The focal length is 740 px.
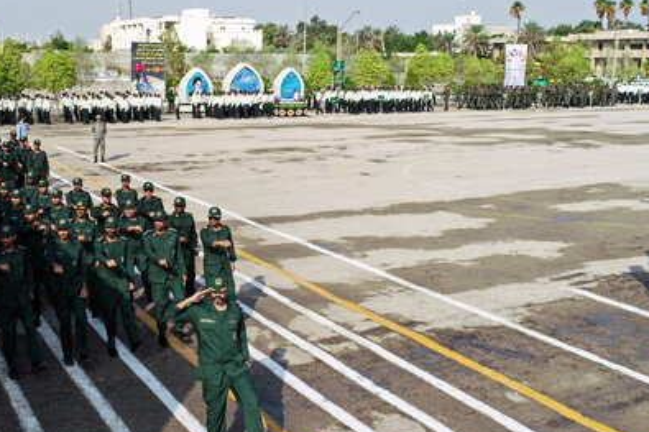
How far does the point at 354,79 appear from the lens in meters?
75.3

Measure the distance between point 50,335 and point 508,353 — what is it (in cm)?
624

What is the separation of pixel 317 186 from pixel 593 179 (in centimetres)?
909

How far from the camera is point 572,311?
11.6 meters

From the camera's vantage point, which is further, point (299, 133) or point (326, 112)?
point (326, 112)

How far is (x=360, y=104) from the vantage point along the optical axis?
2262 inches

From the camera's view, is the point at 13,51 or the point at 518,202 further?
the point at 13,51

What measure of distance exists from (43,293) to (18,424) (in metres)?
4.97

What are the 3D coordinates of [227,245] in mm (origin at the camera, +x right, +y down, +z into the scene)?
(-1327, 403, 10062)

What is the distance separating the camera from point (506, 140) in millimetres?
36595

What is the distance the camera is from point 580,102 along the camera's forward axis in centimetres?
6973

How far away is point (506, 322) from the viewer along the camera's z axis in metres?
11.0

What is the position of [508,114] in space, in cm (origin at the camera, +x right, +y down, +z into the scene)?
(1410, -784, 5803)

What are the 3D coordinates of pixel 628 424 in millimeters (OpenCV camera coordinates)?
(3156, 2173, 7944)

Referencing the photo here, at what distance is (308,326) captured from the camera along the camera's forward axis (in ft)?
34.9

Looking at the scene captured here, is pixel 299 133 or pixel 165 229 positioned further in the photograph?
pixel 299 133

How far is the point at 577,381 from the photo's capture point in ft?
29.4

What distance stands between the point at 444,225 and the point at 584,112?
158 feet

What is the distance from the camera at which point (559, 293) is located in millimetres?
12460

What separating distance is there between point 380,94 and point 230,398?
51.3 m

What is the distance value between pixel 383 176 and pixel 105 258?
15.6 metres

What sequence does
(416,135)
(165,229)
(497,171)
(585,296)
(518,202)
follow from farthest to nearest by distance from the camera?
(416,135), (497,171), (518,202), (585,296), (165,229)

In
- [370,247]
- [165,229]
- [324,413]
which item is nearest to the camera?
[324,413]
